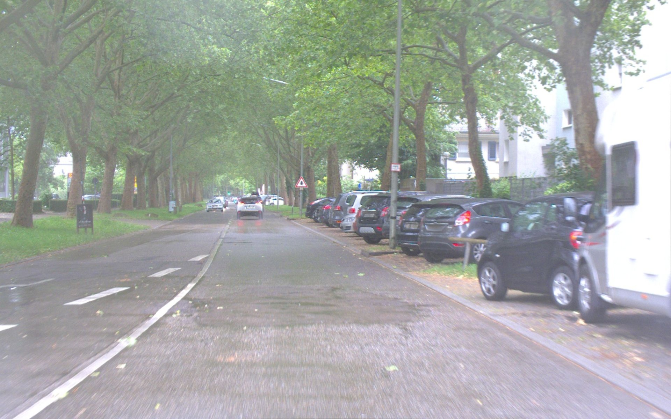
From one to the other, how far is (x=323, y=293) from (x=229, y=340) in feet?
21.1

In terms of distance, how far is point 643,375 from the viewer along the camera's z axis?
34.1ft

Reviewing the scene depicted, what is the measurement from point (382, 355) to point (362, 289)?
8.42m

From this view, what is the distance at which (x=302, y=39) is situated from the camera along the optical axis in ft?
134

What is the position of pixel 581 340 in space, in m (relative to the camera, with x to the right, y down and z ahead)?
(2.67, 1.45, 12.90)

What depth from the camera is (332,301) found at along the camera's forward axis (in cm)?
1752

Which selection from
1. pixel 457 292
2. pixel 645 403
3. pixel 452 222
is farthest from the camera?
pixel 452 222

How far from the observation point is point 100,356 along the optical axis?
11590mm

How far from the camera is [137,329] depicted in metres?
14.1

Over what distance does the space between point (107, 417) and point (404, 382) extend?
2704 millimetres

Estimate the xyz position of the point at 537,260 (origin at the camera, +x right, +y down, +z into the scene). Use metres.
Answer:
(2.82, 0.76, 16.57)

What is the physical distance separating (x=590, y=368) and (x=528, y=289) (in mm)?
6148

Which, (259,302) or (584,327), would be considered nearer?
(584,327)

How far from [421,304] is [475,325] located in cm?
287

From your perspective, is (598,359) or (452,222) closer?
(598,359)

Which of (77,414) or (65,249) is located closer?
(77,414)

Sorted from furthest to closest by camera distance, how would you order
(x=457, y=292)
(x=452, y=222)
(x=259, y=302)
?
(x=452, y=222) > (x=457, y=292) > (x=259, y=302)

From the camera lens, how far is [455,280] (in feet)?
71.5

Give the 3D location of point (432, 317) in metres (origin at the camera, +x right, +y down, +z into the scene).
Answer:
(1.29, 1.45, 15.54)

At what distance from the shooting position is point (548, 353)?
11885mm

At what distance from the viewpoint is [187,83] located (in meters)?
70.6

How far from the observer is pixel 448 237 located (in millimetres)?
25915

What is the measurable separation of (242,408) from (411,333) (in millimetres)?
5172
